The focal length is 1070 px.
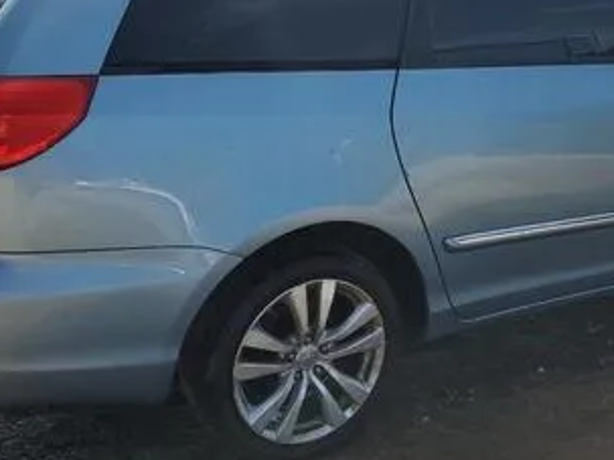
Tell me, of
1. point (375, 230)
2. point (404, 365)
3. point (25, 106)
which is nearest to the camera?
point (25, 106)

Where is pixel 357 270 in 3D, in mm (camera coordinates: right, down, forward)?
(157, 123, 3280)

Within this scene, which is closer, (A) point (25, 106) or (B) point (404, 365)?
(A) point (25, 106)

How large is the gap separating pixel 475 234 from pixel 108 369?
3.99 ft

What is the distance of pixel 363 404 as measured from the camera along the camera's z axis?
11.4 ft

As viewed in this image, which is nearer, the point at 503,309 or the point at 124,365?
the point at 124,365

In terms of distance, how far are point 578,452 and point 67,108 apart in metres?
1.92

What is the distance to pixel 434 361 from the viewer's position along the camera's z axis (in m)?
4.11

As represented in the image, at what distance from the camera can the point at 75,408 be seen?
10.3 ft

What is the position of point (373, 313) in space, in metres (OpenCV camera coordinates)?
(0.21, 0.26, 3.38)

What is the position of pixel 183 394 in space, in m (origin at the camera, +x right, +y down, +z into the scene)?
(-0.37, 0.49, 3.31)

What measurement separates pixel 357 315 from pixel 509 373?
3.02 feet

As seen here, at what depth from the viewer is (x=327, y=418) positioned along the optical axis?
341 cm

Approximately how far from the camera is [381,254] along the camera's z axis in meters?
3.39

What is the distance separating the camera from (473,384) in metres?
3.92

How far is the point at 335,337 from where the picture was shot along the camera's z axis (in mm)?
3337

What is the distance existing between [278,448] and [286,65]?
1.17m

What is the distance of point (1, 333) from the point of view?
2.86 m

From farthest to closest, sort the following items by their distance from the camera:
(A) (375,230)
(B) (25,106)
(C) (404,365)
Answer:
(C) (404,365) > (A) (375,230) > (B) (25,106)

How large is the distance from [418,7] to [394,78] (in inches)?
10.4

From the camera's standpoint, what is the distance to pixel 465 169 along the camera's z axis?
10.9ft

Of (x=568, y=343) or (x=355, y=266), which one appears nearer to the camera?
(x=355, y=266)

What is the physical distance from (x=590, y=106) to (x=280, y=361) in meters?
1.35
